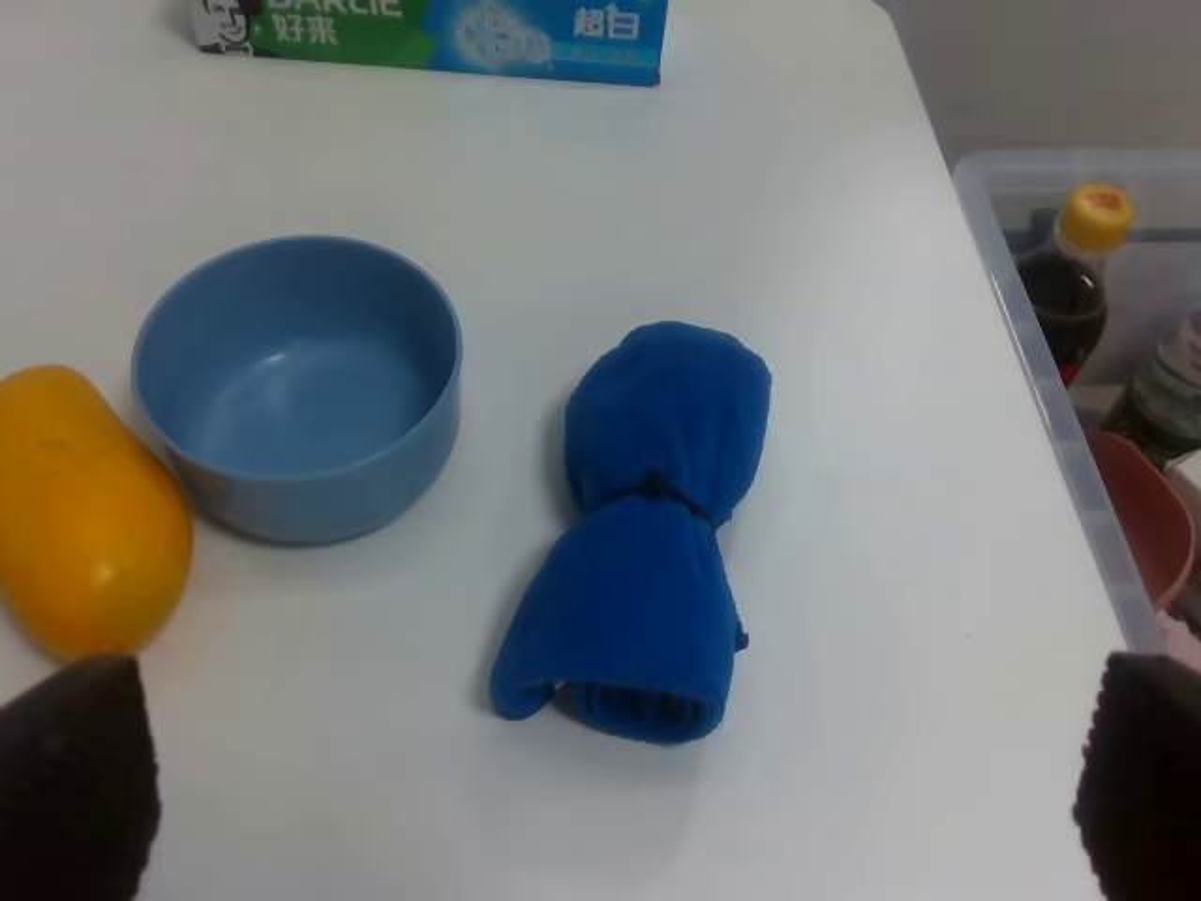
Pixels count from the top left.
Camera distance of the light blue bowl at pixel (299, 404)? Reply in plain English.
Roughly 457 millimetres from the viewpoint.
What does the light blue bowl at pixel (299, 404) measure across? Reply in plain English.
roughly 109 millimetres
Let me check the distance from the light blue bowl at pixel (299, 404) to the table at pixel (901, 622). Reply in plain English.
Around 247 millimetres, point to point.
